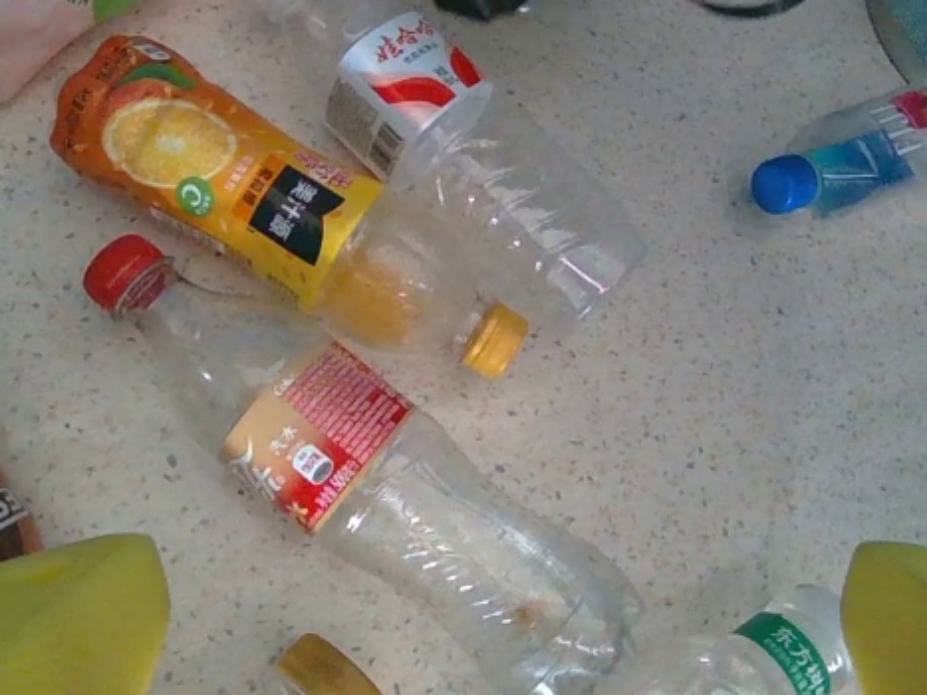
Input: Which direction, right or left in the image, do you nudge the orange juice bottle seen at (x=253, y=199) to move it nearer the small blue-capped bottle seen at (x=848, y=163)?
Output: right
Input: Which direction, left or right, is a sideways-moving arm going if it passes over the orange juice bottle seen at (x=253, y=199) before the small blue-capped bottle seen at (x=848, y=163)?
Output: right
